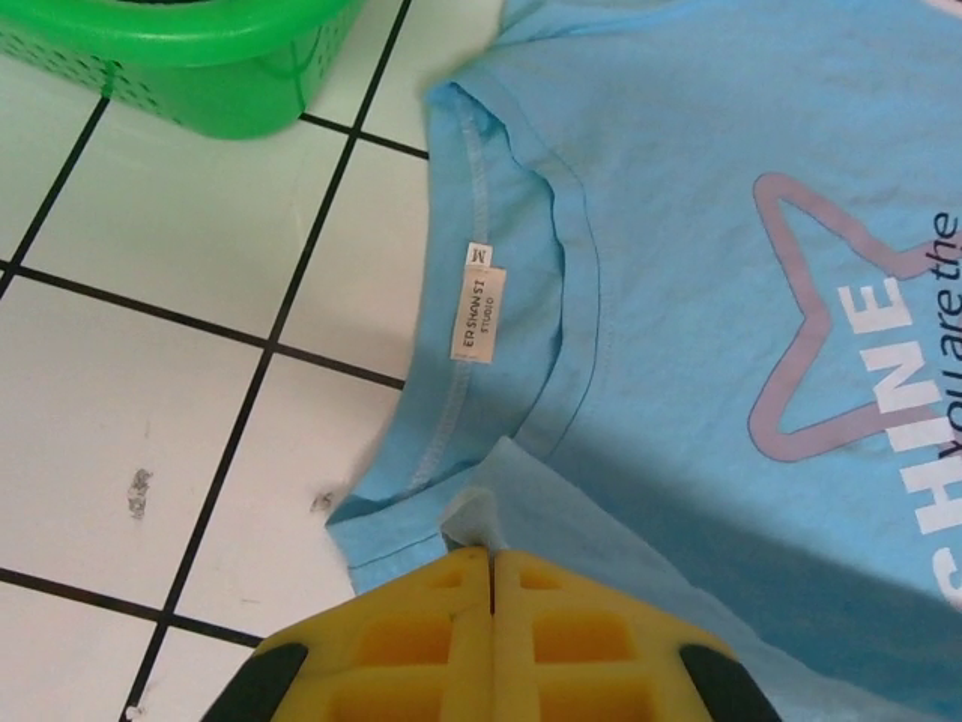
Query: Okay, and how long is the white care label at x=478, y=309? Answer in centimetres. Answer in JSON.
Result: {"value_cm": 5}
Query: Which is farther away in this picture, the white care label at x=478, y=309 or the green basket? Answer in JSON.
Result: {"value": "white care label"}
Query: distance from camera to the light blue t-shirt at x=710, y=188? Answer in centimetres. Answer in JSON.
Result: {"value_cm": 27}
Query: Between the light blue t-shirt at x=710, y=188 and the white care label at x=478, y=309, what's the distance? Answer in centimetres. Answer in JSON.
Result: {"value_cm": 13}
